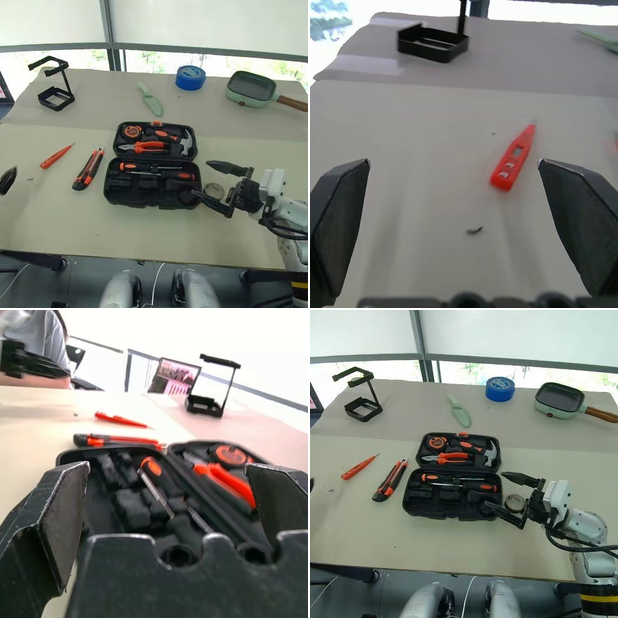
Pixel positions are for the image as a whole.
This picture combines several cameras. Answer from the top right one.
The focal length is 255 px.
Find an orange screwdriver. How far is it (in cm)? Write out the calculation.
Location: (513, 158)
Endpoints: (506, 150), (524, 161)
Span in pixels = √((524 − 506)² + (161 − 150)²) = 21 px
Real span ≈ 1.6 cm
Depth = focal length × real span / span in pixels = 255 × 1.6 / 21 = 19.4 cm
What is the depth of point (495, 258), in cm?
14.3
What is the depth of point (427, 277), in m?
0.133
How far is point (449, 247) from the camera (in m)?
0.147
